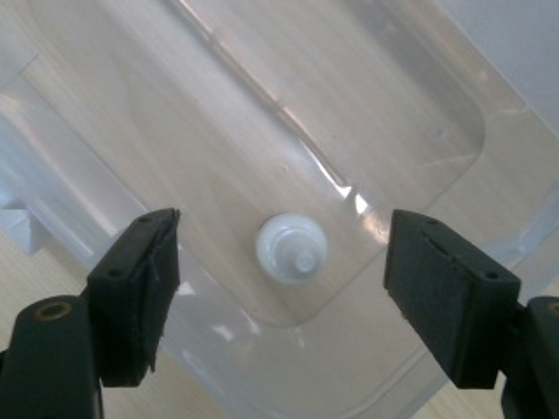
**Question:** From the box floor seen at (166, 114), how far is point (400, 341) in cm? Use a full sentence. It may not be in the frame, in which case answer none.
**Answer:** The vector from the box floor seen at (166, 114) to point (400, 341) has a length of 18.8 cm.

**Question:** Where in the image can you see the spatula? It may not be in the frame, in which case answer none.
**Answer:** none

**Question:** From this vantage point, how far off is point (502, 217) in cm? Use a full sentence.
**Answer:** From where the picture was taken, point (502, 217) is about 23.2 cm away.

